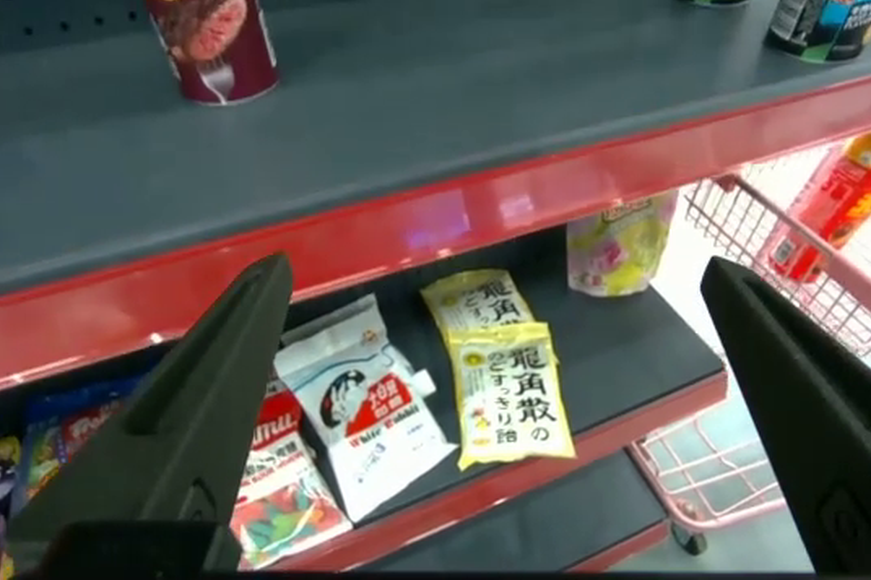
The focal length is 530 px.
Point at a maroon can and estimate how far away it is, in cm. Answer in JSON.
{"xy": [210, 26], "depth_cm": 30.9}
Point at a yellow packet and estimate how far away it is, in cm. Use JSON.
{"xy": [514, 423], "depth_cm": 61.2}
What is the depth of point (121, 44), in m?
0.42
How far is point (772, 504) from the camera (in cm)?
97.0
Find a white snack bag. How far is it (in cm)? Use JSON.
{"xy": [340, 366], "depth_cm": 63.1}
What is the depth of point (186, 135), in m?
0.32
